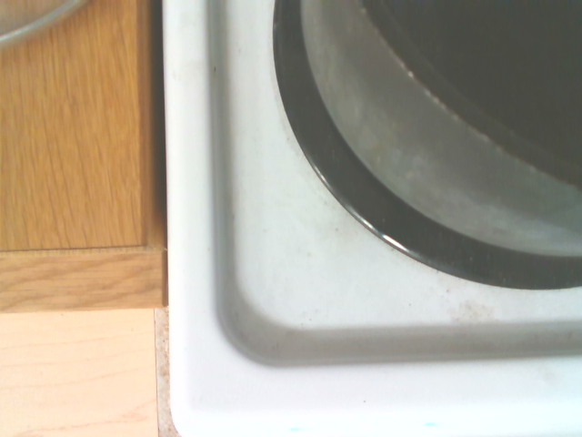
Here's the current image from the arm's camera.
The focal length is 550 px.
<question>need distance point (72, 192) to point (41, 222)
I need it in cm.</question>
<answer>1.6</answer>
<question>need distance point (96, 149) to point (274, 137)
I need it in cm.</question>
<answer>6.6</answer>
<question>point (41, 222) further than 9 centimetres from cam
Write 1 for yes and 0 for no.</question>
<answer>1</answer>
